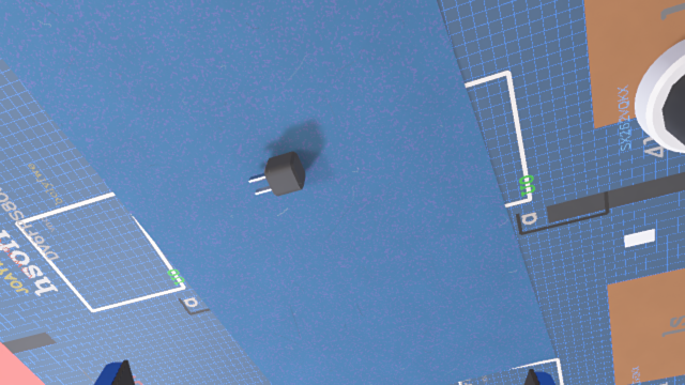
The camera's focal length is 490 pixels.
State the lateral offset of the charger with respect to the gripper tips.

The lateral offset of the charger from the gripper fingertips is 0.046 m to the left.

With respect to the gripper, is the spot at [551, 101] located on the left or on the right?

Compared with the jaws, the spot at [551, 101] is off to the right.

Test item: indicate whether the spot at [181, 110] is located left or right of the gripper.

The side of the gripper that the spot at [181, 110] is on is the left.

